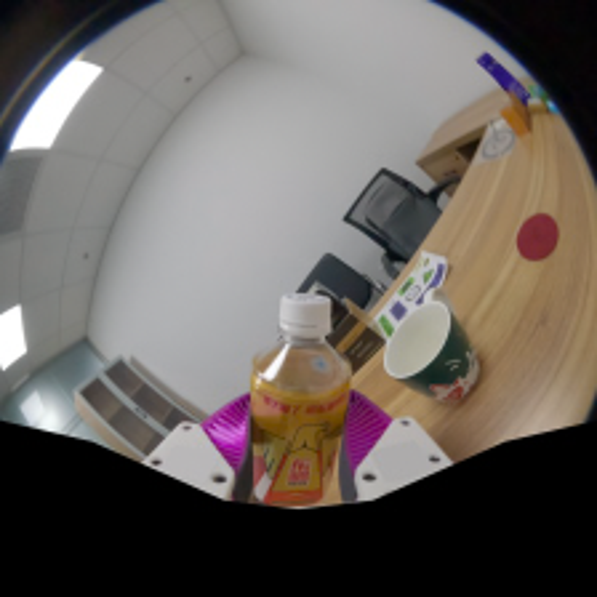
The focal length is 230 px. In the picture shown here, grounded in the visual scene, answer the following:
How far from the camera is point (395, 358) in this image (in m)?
0.215

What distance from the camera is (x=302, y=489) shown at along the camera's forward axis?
0.108 metres

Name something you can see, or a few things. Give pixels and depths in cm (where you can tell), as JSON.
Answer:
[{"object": "cup", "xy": [427, 347], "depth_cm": 20.3}, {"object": "wooden table", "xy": [521, 294]}, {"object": "plain white wall", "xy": [241, 187], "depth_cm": 148.0}, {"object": "bottle", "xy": [299, 401], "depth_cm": 9.3}]

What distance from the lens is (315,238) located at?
1560 millimetres

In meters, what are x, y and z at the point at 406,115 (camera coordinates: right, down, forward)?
(0.845, -1.438, 1.250)

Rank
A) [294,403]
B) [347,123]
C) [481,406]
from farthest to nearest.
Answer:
1. [347,123]
2. [481,406]
3. [294,403]

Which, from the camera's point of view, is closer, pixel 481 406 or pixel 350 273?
pixel 481 406

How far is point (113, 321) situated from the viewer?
178.7 cm

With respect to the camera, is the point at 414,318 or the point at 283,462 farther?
the point at 414,318

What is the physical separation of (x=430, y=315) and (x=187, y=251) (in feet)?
5.735

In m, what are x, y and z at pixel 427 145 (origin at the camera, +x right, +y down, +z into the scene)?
(0.820, -0.975, 1.072)

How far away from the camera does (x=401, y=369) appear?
203 millimetres

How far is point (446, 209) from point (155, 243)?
191.5cm

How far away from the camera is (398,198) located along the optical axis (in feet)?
3.354

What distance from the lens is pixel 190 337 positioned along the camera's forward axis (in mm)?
1782

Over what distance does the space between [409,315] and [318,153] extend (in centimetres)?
156.0

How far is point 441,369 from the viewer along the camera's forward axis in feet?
0.533

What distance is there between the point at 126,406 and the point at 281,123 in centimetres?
257.5
